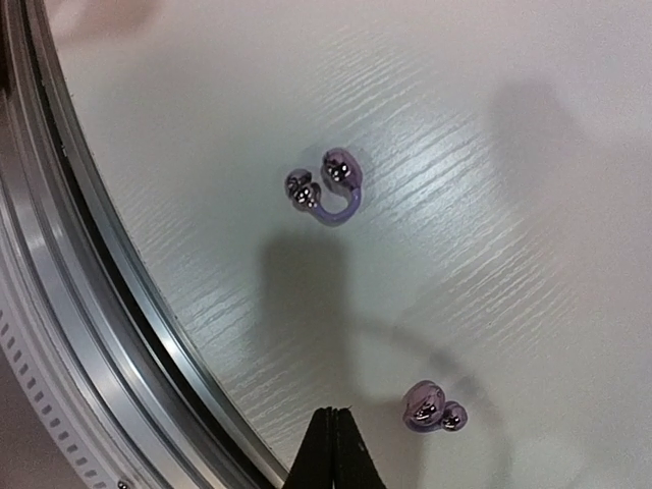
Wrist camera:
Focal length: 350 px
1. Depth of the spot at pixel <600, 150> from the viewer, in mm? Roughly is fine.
That's 127 millimetres.
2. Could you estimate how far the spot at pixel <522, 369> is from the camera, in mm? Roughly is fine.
137 millimetres from the camera.
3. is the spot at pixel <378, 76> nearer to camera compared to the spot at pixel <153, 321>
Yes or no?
Yes.
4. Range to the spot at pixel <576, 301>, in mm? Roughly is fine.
132 millimetres or so.
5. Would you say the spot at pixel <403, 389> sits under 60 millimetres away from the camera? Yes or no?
No.
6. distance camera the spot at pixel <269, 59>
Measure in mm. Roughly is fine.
144 millimetres from the camera.
